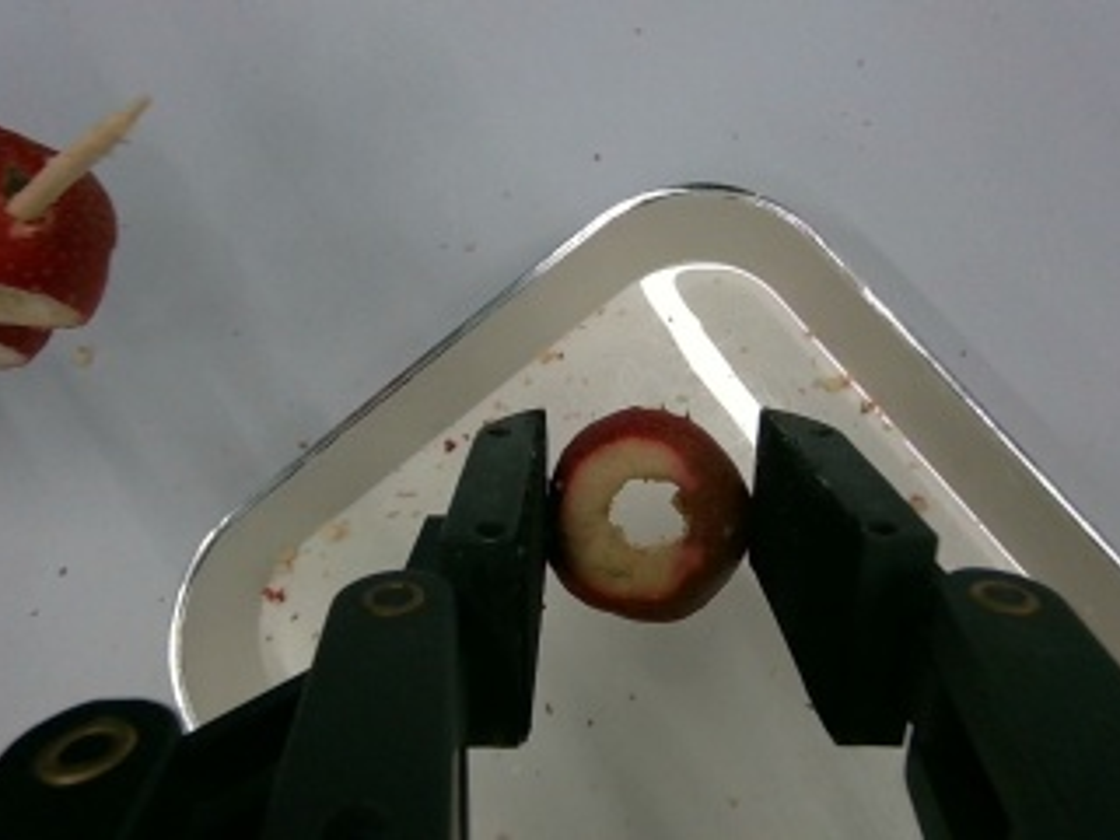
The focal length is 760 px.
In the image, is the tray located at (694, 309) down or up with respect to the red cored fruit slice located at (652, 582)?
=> up
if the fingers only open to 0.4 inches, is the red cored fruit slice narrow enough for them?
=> no
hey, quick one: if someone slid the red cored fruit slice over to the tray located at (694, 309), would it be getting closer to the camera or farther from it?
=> farther
